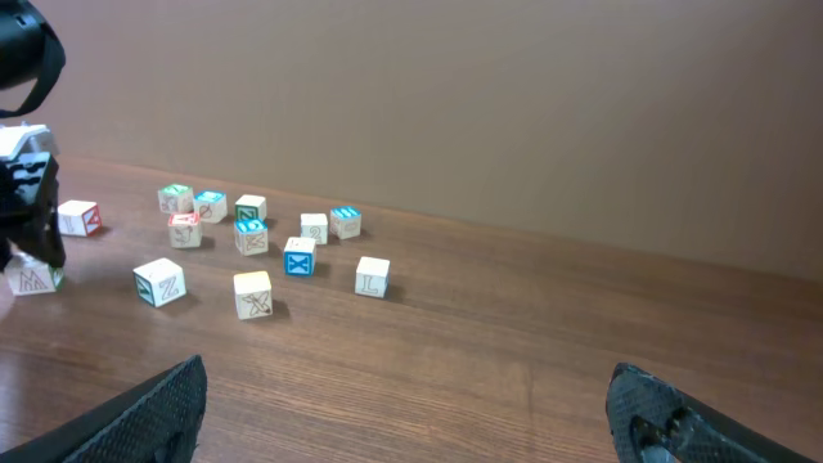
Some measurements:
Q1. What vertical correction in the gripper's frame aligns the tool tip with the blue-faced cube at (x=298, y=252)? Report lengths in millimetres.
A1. In the gripper's own frame, the vertical correction needed to align with the blue-faced cube at (x=298, y=252) is 134 mm down.

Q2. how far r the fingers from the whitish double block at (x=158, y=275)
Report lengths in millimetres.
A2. Looks like 355 mm.

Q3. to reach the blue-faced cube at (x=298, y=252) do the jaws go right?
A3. no

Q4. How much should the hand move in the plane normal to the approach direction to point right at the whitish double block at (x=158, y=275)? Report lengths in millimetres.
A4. It's 225 mm to the left and 120 mm down.

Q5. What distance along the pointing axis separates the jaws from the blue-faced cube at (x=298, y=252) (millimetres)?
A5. Looks like 319 mm.

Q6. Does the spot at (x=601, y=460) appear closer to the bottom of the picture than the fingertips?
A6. Yes.

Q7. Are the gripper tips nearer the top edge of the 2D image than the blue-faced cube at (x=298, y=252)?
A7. No.

